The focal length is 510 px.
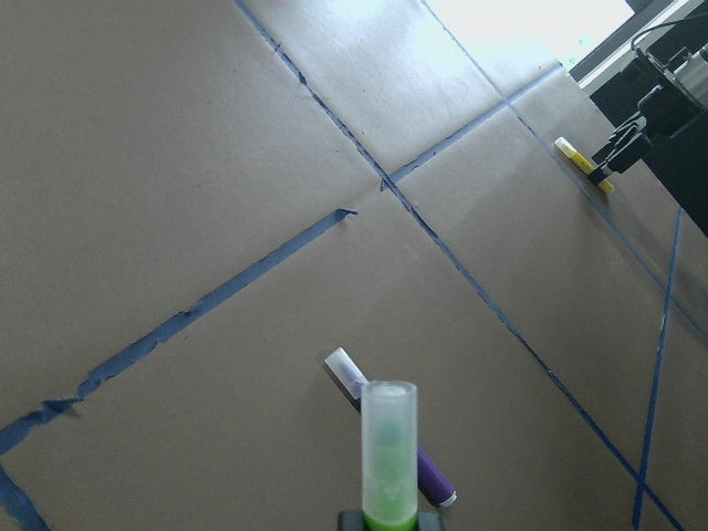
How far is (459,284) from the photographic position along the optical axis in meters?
0.506

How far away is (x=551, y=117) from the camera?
2.986 feet

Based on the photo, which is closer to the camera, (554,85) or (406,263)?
(406,263)

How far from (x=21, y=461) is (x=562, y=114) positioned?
38.27 inches

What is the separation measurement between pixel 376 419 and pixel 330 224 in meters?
0.313

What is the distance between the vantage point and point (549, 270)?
0.628 m

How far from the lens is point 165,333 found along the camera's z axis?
310mm

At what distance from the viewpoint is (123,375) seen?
0.284 m

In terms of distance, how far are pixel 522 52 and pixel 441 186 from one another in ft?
1.914

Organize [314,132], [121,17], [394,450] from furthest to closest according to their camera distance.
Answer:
[314,132] → [121,17] → [394,450]

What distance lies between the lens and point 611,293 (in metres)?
0.695

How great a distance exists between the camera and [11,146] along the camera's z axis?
1.021 ft

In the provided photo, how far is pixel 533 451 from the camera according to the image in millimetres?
448

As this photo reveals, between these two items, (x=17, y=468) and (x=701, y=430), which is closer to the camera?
(x=17, y=468)

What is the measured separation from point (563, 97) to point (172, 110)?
848 mm

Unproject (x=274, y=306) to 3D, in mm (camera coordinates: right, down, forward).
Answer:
(-57, 28, 366)

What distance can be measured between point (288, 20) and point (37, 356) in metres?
0.445

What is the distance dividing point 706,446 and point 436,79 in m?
0.589

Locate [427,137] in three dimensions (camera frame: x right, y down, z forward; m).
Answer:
(0.087, -0.156, 0.614)

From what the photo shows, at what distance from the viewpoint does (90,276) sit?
0.300 m

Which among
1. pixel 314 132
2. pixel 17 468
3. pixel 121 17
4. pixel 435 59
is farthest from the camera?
pixel 435 59

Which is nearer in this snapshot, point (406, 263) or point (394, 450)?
point (394, 450)

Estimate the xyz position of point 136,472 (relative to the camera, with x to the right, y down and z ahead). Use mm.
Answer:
(-112, 105, 265)
